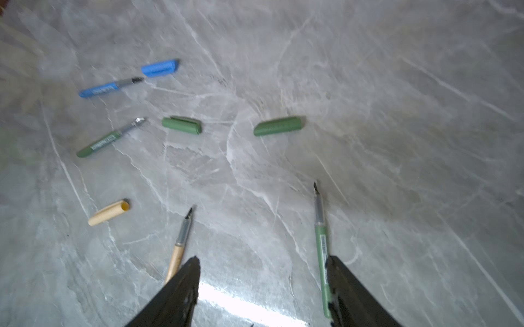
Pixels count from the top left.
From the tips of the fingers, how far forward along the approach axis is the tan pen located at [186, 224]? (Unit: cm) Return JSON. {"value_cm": 10.8}
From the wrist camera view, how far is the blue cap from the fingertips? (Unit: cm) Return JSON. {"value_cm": 29.7}
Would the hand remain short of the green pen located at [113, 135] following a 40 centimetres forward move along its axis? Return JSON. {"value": false}
